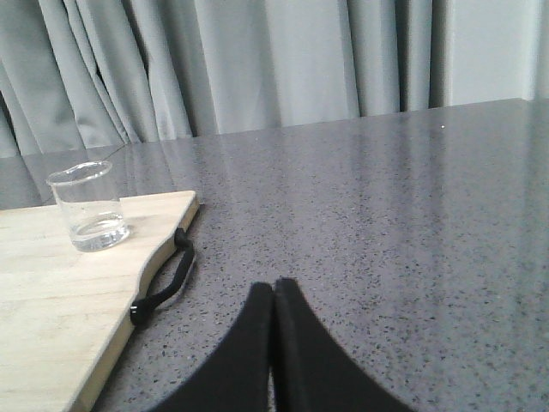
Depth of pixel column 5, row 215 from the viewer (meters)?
0.441 meters

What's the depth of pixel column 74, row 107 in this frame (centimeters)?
74.5 centimeters

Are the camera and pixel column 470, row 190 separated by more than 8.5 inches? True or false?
true

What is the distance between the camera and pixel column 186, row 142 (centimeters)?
71.3 centimeters

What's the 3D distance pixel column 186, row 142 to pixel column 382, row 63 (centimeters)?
34.6 centimeters

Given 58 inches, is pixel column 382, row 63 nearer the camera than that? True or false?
true

